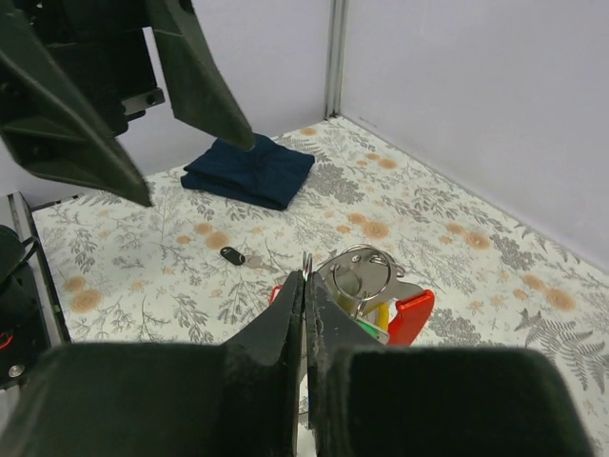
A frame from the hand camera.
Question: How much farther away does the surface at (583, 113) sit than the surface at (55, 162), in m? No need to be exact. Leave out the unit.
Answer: 0.36

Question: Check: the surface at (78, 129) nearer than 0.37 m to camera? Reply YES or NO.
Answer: YES

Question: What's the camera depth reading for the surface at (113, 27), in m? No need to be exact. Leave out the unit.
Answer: 0.19

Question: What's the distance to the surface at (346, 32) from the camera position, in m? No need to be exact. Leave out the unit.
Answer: 0.87

